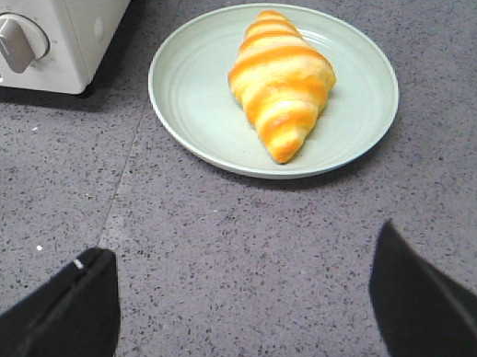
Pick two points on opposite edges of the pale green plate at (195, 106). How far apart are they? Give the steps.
Real size ~ 18.9 cm
Edges: (149, 91), (398, 91)
Size in the image = 398 - 149 = 249 px
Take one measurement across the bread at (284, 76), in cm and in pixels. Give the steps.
Real size ~ 7.1 cm
Edges: (245, 115), (314, 48)
Size in the image = sqrt((314 - 245)**2 + (115 - 48)**2) = 96 px
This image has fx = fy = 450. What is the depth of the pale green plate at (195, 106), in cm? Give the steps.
Distance = focal length * real size / size in the image = 450 * 18.9 / 249 = 34.2 cm
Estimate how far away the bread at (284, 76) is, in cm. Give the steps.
Distance = focal length * real size / size in the image = 450 * 7.1 / 96 = 33.3 cm
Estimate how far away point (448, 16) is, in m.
0.46
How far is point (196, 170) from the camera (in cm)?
33.0
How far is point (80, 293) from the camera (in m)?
0.09
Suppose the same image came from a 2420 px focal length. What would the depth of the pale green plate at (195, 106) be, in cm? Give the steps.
Distance = focal length * real size / size in the image = 2420 * 18.9 / 249 = 183.7 cm
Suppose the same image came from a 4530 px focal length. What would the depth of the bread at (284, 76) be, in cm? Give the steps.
Distance = focal length * real size / size in the image = 4530 * 7.1 / 96 = 335.0 cm
